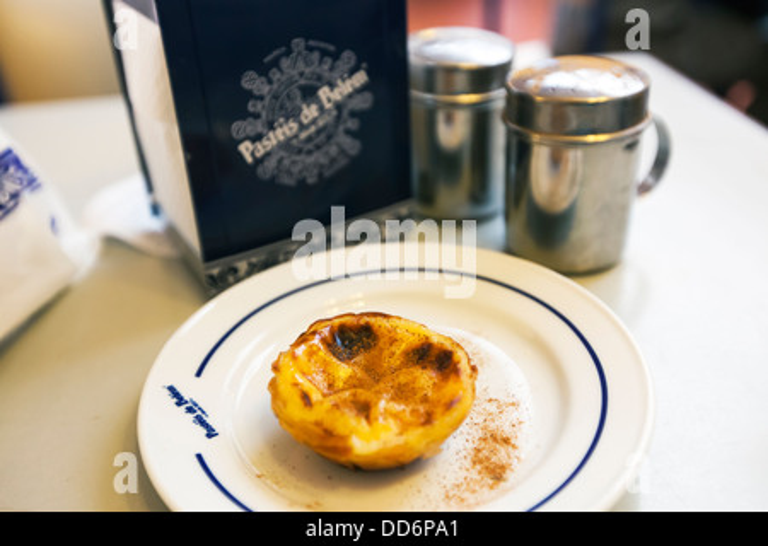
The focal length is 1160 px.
the metal shaker at column 576, row 161 z distance from camera - 0.505 metres
which farther the custard tart at column 372, row 389 or the point at column 741, row 311 - the point at column 741, row 311
camera-to-perforated shaker lid at column 577, row 96 distance - 0.491 metres
the white ceramic plate at column 497, row 451 depth value - 0.438 metres
the point at column 746, row 200 compared to the point at column 369, row 458, nearer - the point at column 369, row 458
the point at column 741, row 311–the metal shaker at column 576, row 161 distance - 0.099 metres
the point at column 364, row 36 depth (from camera) - 0.515 metres
